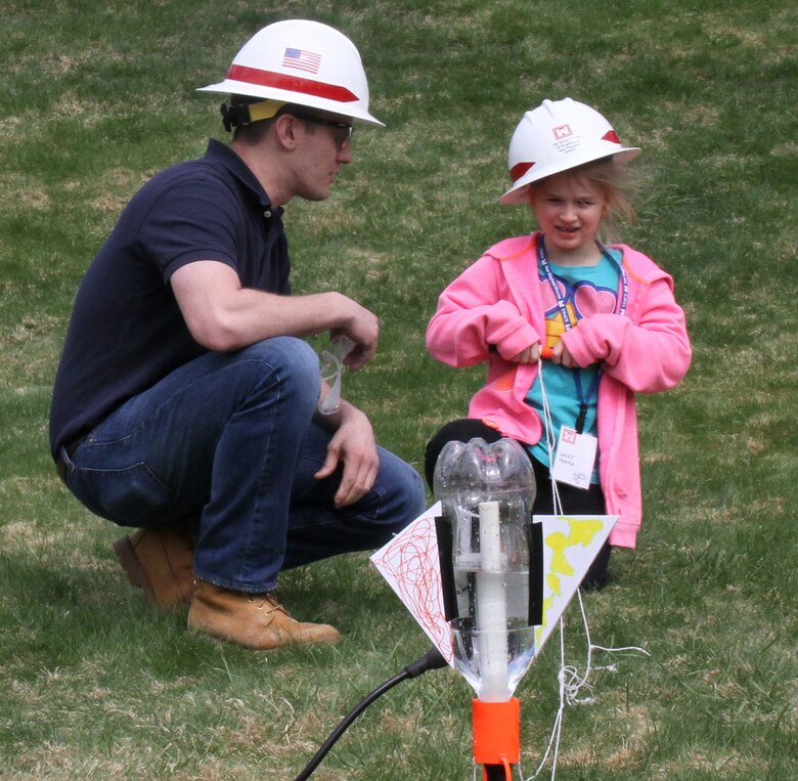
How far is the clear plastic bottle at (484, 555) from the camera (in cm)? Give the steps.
Edge pixels: (484, 441), (484, 700)
Physical size ≈ 37.2 cm
Size in the image = 700 − 441 = 259 px
Focal length ≈ 2800 px
Distance from the camera = focal length × physical size ÷ size in the image = 2800 × 37.2 ÷ 259 = 402.2 cm
